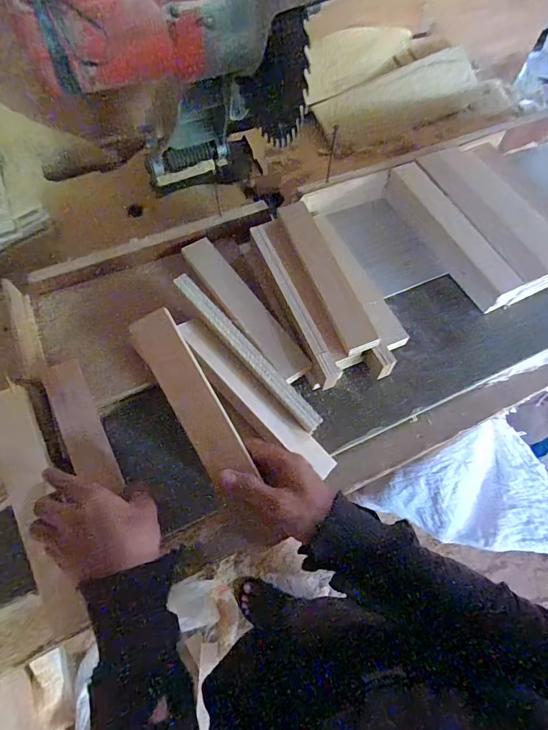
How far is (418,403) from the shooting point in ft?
1.698

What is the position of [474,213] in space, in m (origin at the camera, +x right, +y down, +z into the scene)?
(0.281, -0.213, 0.568)

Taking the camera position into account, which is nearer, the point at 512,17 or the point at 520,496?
the point at 520,496

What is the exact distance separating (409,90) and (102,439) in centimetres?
82.5

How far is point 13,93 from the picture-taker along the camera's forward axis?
2.073 feet

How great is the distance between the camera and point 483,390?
0.535 meters

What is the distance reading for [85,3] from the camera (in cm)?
36.0

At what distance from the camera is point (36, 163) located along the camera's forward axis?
0.692 metres

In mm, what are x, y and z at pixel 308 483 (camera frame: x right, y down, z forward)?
(31, 104, 355)

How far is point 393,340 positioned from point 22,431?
0.440 metres

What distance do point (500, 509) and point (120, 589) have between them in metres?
0.710

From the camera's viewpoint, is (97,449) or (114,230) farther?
(114,230)

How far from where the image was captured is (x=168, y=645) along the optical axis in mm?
323

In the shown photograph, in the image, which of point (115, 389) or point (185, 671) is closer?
point (185, 671)

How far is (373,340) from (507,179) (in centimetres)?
38.6

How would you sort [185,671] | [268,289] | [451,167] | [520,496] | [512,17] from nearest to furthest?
[185,671], [268,289], [451,167], [520,496], [512,17]

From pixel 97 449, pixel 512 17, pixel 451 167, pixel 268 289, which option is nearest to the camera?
pixel 97 449

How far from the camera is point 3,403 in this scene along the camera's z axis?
418mm

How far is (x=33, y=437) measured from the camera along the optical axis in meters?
0.425

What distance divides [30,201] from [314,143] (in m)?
0.497

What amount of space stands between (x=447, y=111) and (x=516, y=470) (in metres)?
0.660

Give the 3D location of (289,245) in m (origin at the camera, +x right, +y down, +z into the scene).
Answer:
(0.021, -0.161, 0.546)

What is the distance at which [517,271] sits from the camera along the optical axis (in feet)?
1.704
